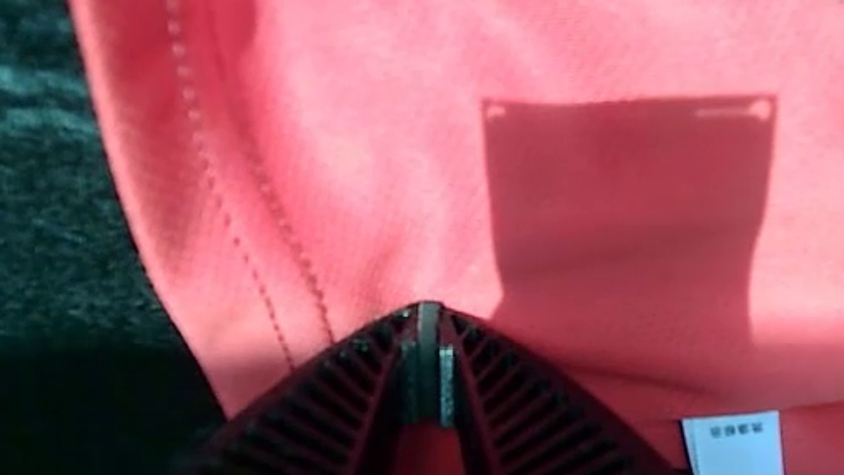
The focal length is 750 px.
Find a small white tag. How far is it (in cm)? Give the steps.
Location: (734, 450)
Edges: (689, 461), (781, 452)
Size in the image = sqrt((781 - 689)**2 + (461 - 452)**2) = 92 px
True size ~ 1.6 cm
Depth = focal length * true size / size in the image = 750 * 1.6 / 92 = 13.0 cm
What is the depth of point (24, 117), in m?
0.114
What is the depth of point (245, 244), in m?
0.114
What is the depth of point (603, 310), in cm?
12.6
